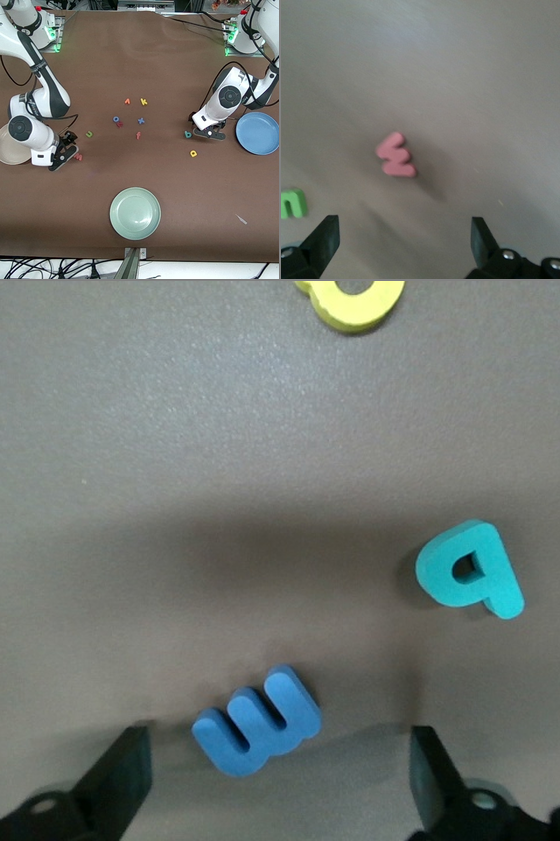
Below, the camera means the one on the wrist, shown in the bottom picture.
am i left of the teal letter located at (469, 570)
yes
